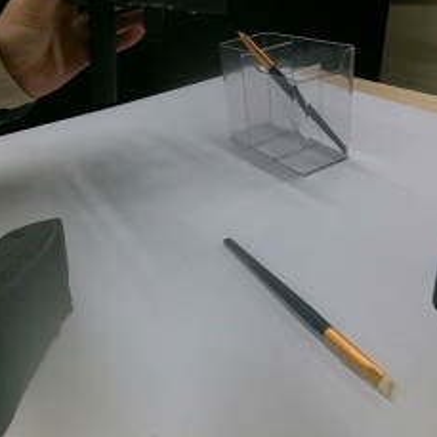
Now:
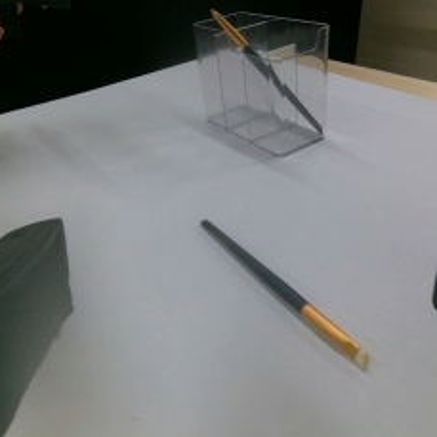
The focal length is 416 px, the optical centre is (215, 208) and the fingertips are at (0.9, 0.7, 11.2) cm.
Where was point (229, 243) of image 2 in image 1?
[252, 262]
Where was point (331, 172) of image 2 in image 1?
[353, 191]
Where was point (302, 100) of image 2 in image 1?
[327, 119]
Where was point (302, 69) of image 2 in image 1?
[327, 89]
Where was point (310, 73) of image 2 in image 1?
[334, 93]
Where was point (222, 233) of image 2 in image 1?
[245, 252]
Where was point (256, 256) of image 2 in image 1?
[278, 276]
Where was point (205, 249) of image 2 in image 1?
[226, 267]
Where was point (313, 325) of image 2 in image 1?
[336, 349]
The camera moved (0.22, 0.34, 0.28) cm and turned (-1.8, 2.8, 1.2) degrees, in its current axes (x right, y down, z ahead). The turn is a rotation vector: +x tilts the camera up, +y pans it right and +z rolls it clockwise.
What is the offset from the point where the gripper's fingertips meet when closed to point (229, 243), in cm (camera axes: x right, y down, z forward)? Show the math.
Match in image 1: (252, 262)
Lens distortion: small
Corrected for the turn = (252, 262) rotated by (1.8, -2.8, -1.2) degrees = (232, 248)
Shift in y = 248 - 243 = 5 px, too small to triangulate
Depth ≈ 27.4 cm
Right of the camera = (x - centre x) · depth / focal length = (229 - 215) · 27.4 / 416 = 0.9 cm
Down from the camera = (y - centre y) · depth / focal length = (243 - 208) · 27.4 / 416 = 2.3 cm
From the fingertips = (right, down, depth) - fingertips = (0.9, 2.3, 27.4) - (0.9, 0.7, 11.2) = (0.0, 1.6, 16.2) cm
Would closing now pinch that exact spot? no
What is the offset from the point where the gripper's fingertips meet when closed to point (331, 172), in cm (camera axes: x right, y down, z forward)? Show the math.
Match in image 1: (353, 191)
Lens distortion: small
Corrected for the turn = (353, 191) rotated by (1.8, -2.8, -1.2) degrees = (330, 176)
Shift in y = 176 - 172 = 4 px, too small to triangulate
Depth ≈ 33.7 cm
Right of the camera = (x - centre x) · depth / focal length = (331 - 215) · 33.7 / 416 = 9.4 cm
Down from the camera = (y - centre y) · depth / focal length = (172 - 208) · 33.7 / 416 = -2.9 cm
From the fingertips = (right, down, depth) - fingertips = (9.4, -2.9, 33.7) - (0.9, 0.7, 11.2) = (8.5, -3.6, 22.5) cm
Would closing now pinch that exact spot? no
